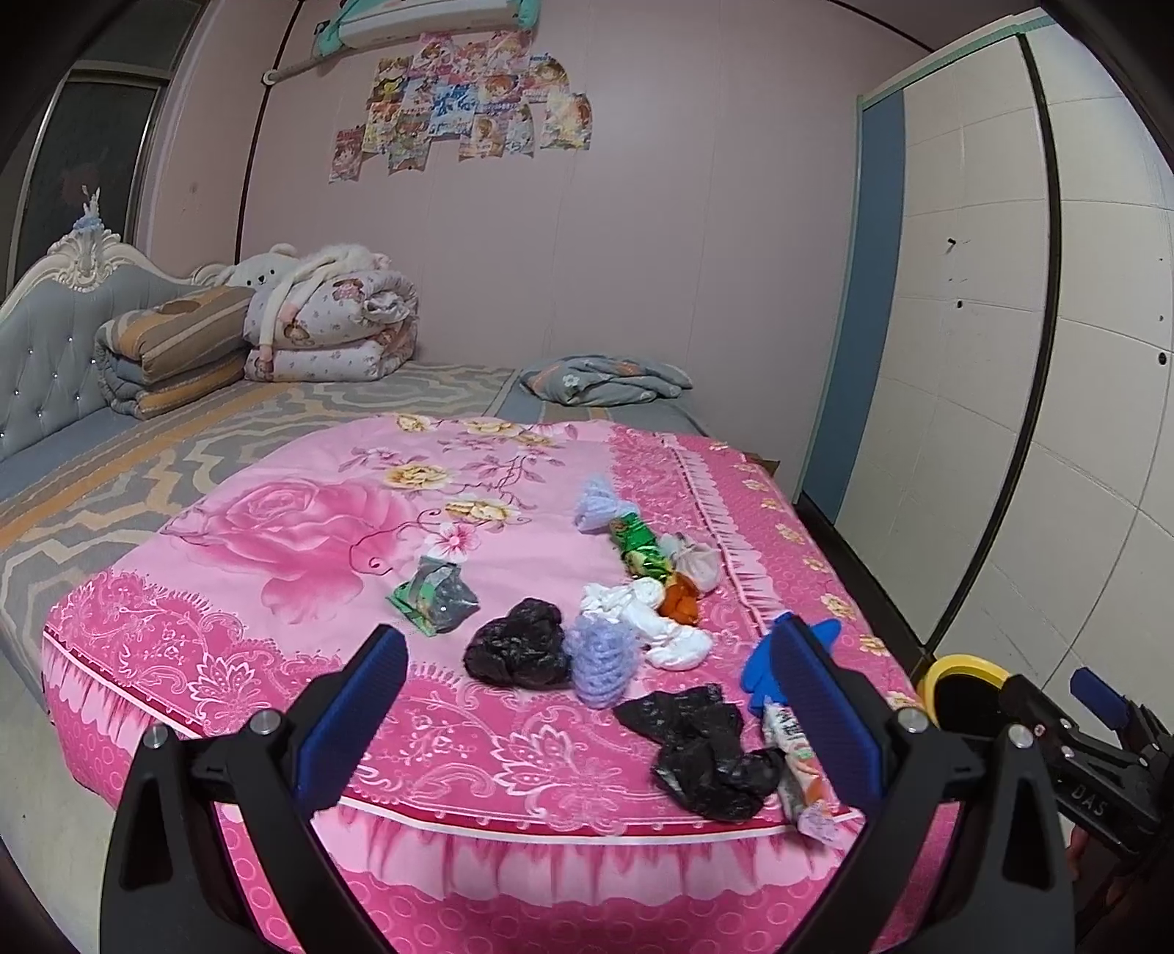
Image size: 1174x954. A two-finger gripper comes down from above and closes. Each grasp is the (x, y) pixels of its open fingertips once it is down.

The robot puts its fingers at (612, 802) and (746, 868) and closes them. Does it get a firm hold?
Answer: No

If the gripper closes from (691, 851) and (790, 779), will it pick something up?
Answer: No

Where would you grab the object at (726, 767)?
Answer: [[664, 804], [754, 721]]

